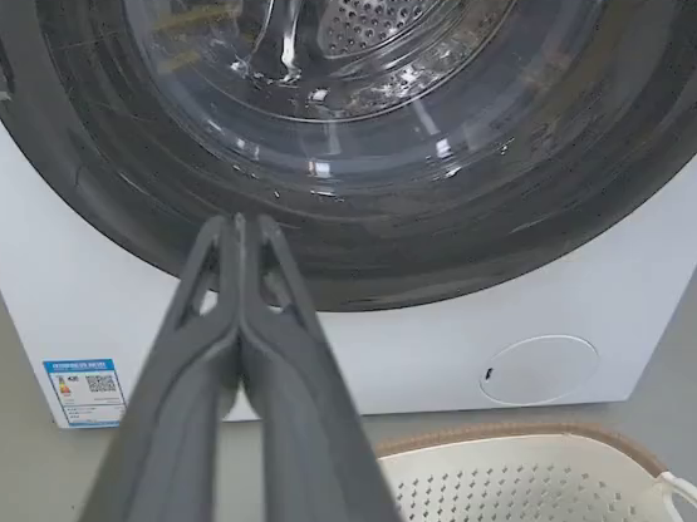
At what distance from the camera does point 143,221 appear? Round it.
Approximately 17 in.
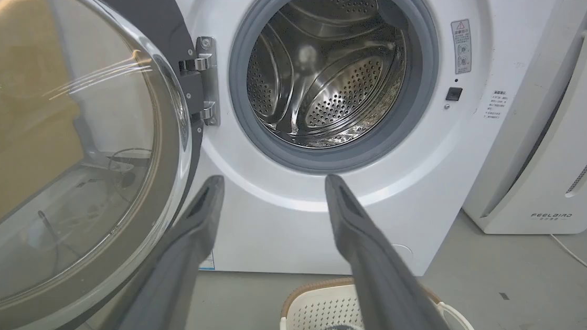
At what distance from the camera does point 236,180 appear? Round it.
Approximately 19 in.
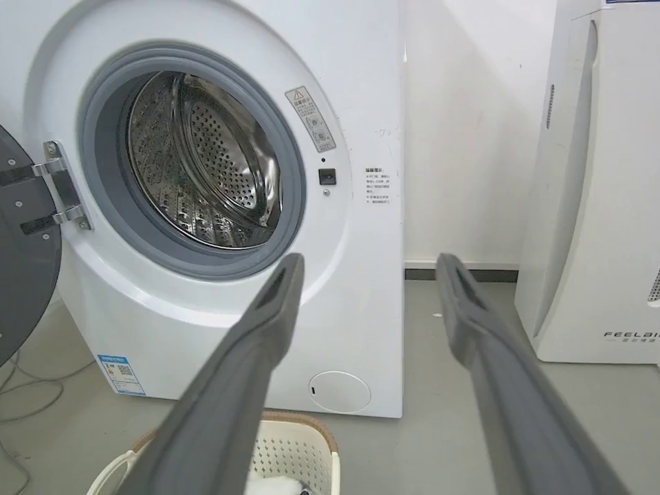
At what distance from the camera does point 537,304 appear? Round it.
Approximately 27 in.
